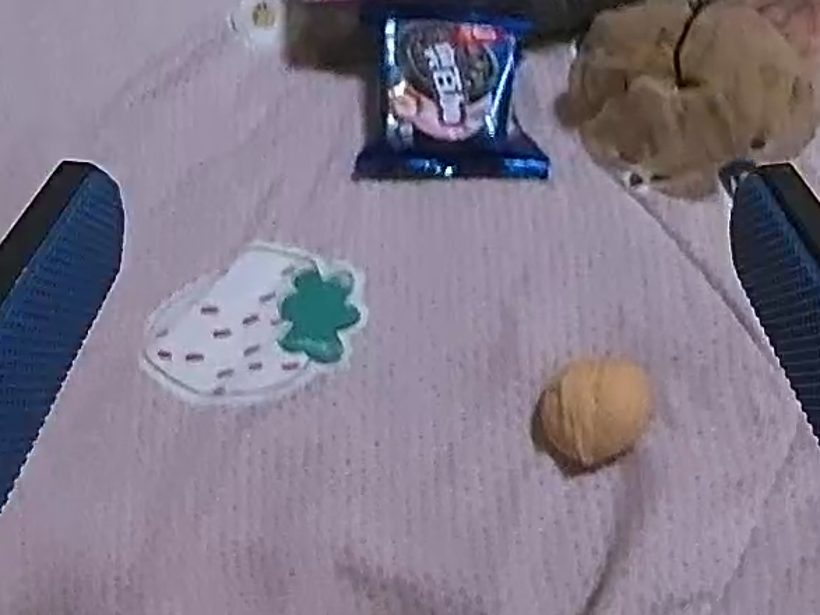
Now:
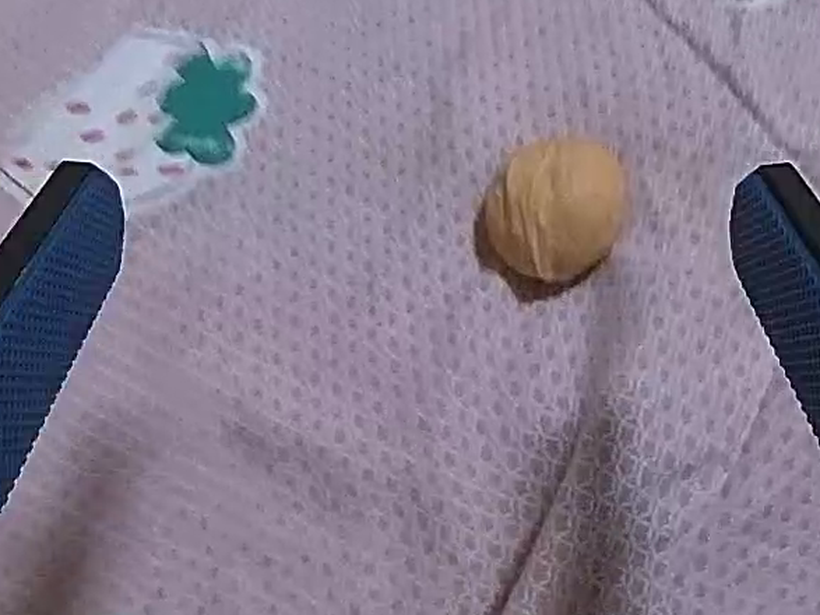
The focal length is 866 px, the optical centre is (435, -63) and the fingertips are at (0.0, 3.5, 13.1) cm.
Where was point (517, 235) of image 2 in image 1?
[566, 432]
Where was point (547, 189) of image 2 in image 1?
[591, 401]
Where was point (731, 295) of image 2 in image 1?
[723, 473]
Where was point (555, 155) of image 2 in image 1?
[598, 374]
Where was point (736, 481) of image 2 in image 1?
[719, 612]
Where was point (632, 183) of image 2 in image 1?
[654, 390]
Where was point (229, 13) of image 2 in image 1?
[334, 234]
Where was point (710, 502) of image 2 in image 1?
out of view
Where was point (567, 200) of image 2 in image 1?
[606, 410]
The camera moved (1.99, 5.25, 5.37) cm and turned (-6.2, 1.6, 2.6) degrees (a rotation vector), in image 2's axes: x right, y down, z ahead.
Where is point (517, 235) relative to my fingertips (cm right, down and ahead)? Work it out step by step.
Same point in image 1: (566, 432)
Lens distortion: too large to triangulate
Depth ≈ 18.5 cm
Right of the camera ≈ 1.8 cm
Down from the camera ≈ 6.7 cm
From the fingertips = (right, down, depth) − fingertips = (1.8, 6.7, 18.5) − (0.0, 3.5, 13.1) = (1.8, 3.2, 5.4) cm
Between the fingers? no
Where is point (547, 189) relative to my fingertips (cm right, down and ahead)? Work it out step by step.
Same point in image 1: (591, 401)
Lens distortion: too large to triangulate
Depth ≈ 18.6 cm
Right of the camera ≈ 2.5 cm
Down from the camera ≈ 5.6 cm
From the fingertips = (right, down, depth) − fingertips = (2.5, 5.6, 18.6) − (0.0, 3.5, 13.1) = (2.5, 2.1, 5.5) cm
Between the fingers? no
